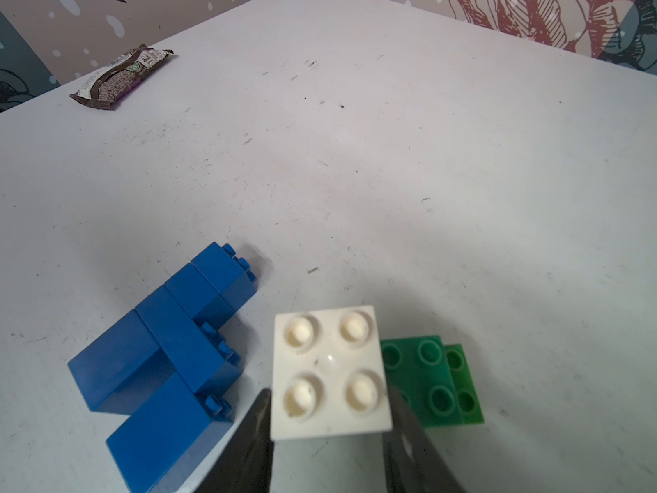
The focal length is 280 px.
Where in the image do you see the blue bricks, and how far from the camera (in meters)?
(175, 354), 0.147 meters

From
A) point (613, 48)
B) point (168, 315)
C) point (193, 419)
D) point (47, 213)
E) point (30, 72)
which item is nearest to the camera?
point (193, 419)

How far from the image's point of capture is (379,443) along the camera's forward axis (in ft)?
0.491

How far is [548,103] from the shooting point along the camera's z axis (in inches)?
11.47

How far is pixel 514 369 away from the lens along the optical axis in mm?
164

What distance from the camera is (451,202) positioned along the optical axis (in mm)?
231

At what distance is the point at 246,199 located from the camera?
0.243 metres

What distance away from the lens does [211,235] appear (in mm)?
226

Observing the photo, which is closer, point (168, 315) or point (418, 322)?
point (168, 315)

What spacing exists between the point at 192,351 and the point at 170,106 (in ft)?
0.966

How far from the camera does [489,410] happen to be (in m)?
0.155

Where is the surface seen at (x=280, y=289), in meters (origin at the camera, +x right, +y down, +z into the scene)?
(-0.034, 0.029, 0.198)

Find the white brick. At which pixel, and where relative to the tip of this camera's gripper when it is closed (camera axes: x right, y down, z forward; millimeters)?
[329, 366], offset (0, -18, -17)

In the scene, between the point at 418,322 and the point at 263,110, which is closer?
the point at 418,322

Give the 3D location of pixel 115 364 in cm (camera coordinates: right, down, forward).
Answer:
(-11.2, 5.8, 14.6)

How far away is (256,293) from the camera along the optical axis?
0.648 feet

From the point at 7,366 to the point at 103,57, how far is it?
452mm

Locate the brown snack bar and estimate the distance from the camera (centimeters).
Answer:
[120, 77], 33.4 centimeters

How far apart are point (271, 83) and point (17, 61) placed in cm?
35.3

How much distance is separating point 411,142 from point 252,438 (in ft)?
0.866
